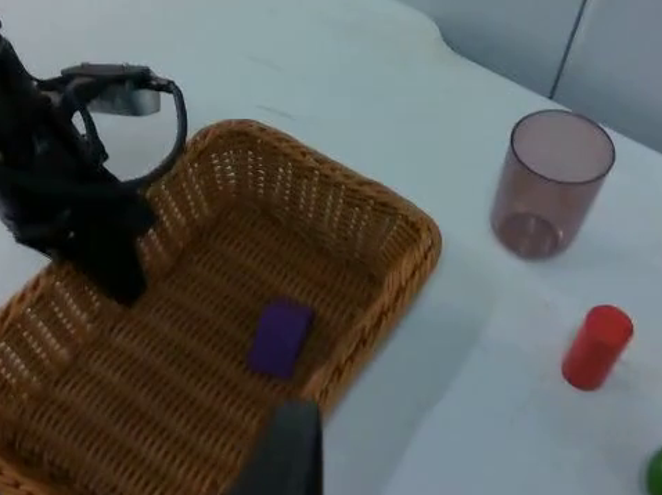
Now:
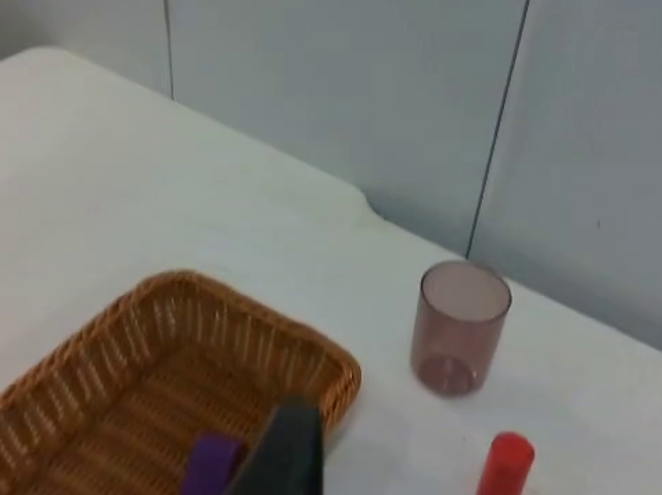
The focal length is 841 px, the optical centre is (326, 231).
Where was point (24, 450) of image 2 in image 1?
[83, 316]
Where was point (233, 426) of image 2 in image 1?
[301, 291]
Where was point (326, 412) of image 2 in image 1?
[404, 282]
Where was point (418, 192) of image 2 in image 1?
[500, 24]
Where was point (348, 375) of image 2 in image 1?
[427, 240]
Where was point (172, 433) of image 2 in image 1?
[237, 298]
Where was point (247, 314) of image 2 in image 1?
[313, 169]
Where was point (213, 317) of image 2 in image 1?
[277, 171]
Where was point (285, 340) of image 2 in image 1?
[356, 199]
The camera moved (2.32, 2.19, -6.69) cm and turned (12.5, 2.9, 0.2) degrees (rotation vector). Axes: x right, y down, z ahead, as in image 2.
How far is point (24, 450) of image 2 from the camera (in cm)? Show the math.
Same point in image 1: (83, 316)
Lens distortion: small
With the camera's turn undone = (83, 316) rotated by (-12.5, -2.9, -0.2) degrees = (24, 513)
Shift in y = 513 − 450 = 63 px
Pixels from centre = 513 − 231 = 282 px
Depth = (focal length × move down − pixels from centre × move ahead) ÷ shift = (841 × 2.19 − 282 × (-6.69)) ÷ 63 = (1841.79 − (-1886.58)) ÷ 63 = 3728.37 ÷ 63 = 59.2 cm
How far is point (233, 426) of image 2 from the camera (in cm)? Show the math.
Same point in image 1: (301, 291)
Lens distortion: small
With the camera's turn undone = (301, 291) rotated by (-12.5, -2.9, -0.2) degrees = (257, 482)
Shift in y = 482 − 426 = 56 px
Pixels from centre = 482 − 231 = 251 px
Depth = (focal length × move down − pixels from centre × move ahead) ÷ shift = (841 × 2.19 − 251 × (-6.69)) ÷ 56 = (1841.79 − (-1679.19)) ÷ 56 = 3520.98 ÷ 56 = 62.9 cm
